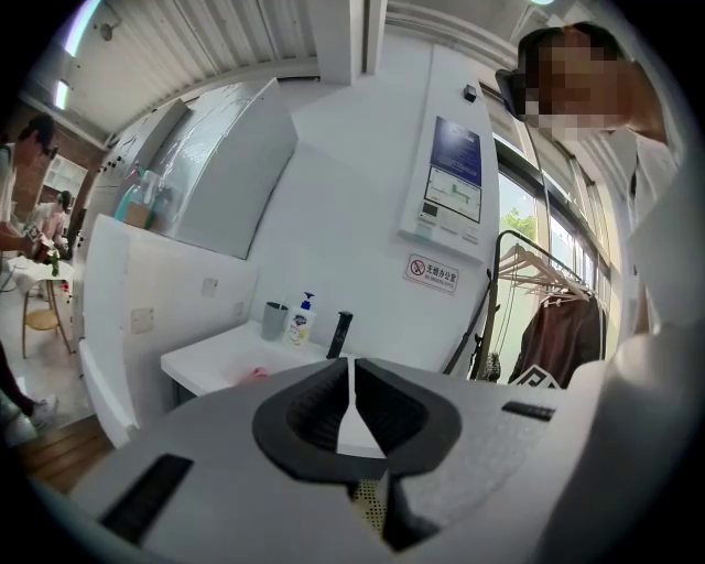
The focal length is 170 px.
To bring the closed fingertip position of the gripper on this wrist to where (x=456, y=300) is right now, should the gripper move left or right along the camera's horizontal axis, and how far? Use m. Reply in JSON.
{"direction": "right", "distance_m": 0.465}

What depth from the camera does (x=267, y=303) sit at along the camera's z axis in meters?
0.538

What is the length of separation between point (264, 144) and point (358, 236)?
1.788ft

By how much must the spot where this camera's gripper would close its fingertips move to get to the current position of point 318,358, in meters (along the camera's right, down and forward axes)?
(-0.121, 0.223, 0.417)

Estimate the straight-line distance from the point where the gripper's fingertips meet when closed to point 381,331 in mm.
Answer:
587

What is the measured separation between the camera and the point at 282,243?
0.680m

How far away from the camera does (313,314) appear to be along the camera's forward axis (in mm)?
543

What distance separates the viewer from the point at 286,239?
0.682 metres

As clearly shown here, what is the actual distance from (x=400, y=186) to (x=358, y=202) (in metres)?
0.219

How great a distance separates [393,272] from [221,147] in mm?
758

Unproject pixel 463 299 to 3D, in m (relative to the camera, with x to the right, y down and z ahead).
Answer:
(0.510, 0.098, 0.675)

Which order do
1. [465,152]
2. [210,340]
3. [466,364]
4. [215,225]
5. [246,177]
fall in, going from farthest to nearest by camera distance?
[465,152] → [466,364] → [246,177] → [215,225] → [210,340]

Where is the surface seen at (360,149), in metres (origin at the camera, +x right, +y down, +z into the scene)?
(0.044, -0.656, 0.721)

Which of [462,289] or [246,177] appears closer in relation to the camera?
[246,177]

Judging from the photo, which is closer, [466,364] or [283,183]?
[466,364]

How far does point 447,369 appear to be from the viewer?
60.9 cm

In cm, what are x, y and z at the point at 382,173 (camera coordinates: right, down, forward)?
(14.7, -50.0, 71.2)

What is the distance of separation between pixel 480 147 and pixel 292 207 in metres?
1.167

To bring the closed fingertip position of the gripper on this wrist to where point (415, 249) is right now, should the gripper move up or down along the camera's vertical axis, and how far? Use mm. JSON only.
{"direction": "up", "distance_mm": 177}

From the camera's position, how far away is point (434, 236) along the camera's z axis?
0.647 meters

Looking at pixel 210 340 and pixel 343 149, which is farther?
pixel 343 149

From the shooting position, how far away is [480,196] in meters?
0.672

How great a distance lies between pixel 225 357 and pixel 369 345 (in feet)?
1.679

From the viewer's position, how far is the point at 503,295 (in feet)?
2.849

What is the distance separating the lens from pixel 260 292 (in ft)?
2.173

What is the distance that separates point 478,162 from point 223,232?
1.292 meters

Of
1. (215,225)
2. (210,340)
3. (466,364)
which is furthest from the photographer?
(466,364)
